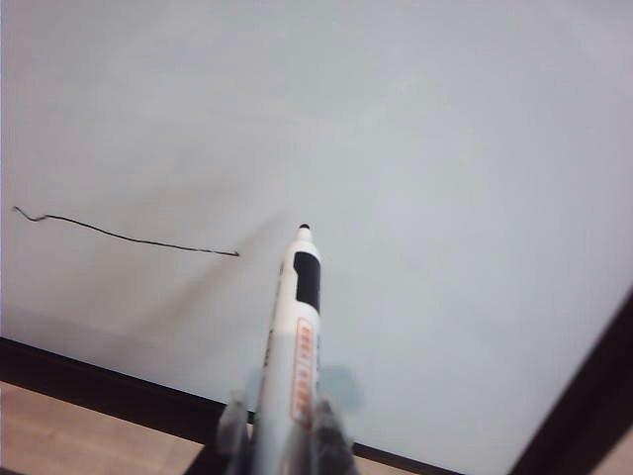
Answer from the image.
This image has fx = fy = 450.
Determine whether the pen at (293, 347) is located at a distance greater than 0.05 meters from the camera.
Yes
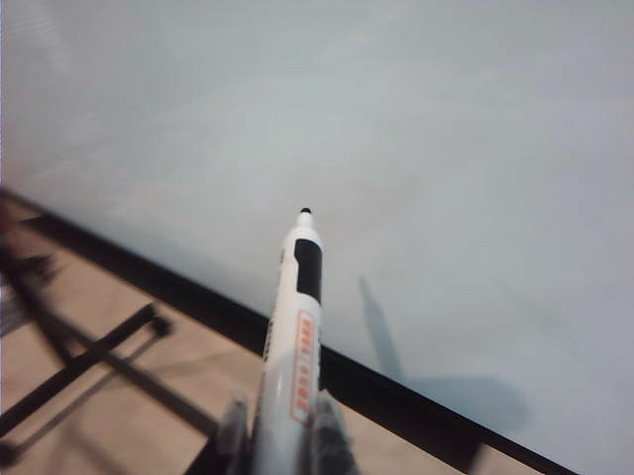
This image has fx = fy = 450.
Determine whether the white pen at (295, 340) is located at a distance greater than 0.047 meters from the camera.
Yes
